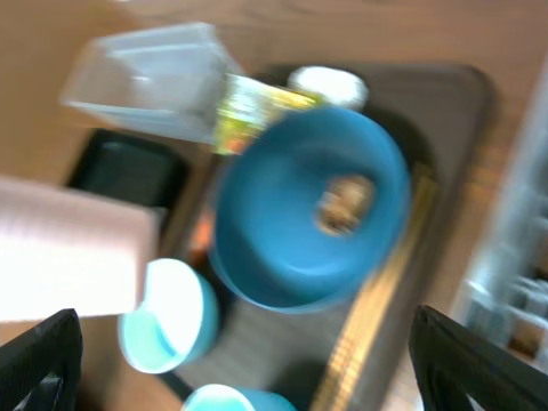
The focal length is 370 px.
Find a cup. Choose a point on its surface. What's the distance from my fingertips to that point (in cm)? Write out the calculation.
Where the fingertips would meet: at (248, 340), depth ≈ 9.5 cm
Cup: at (167, 331), depth ≈ 43.8 cm
Forward = object depth - fingertip depth = 43.8 - 9.5 = 34.3 cm
Right of the fingertips ≈ -9.6 cm
Down from the fingertips ≈ 11.7 cm
Distance = √(forward² + right² + down²) = √(34.3² + (-9.6)² + 11.7²) = 37.5 cm
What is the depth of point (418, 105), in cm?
35.7
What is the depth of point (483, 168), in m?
0.306
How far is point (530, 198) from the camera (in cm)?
22.3
